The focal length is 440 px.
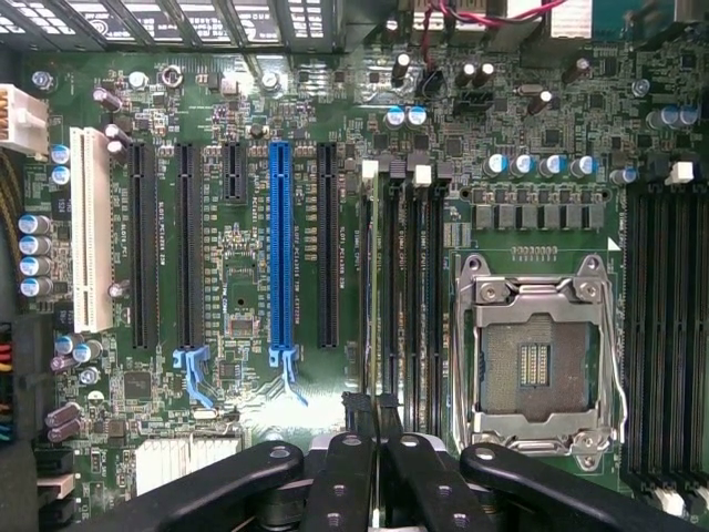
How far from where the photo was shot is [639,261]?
0.663 feet

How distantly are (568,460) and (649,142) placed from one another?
6.09 inches

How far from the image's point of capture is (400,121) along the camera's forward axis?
0.624 ft

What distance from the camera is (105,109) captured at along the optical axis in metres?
0.192

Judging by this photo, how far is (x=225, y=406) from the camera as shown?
0.199m

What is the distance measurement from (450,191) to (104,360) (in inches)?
6.90

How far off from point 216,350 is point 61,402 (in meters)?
0.074

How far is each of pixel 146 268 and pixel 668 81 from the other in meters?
0.255

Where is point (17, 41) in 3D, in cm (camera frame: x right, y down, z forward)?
(-14.3, -9.8, 18.4)

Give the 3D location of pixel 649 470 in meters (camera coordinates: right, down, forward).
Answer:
(0.139, 0.094, 0.203)

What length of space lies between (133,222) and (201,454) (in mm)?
107

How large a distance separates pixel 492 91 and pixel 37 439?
0.842ft

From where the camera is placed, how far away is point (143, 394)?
7.79 inches

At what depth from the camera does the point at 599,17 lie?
190 mm

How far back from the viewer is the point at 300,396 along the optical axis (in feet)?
0.640

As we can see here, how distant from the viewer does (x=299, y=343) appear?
0.654 ft

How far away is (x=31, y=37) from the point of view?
0.180 metres

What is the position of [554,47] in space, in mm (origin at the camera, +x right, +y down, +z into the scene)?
(83, -93, 179)
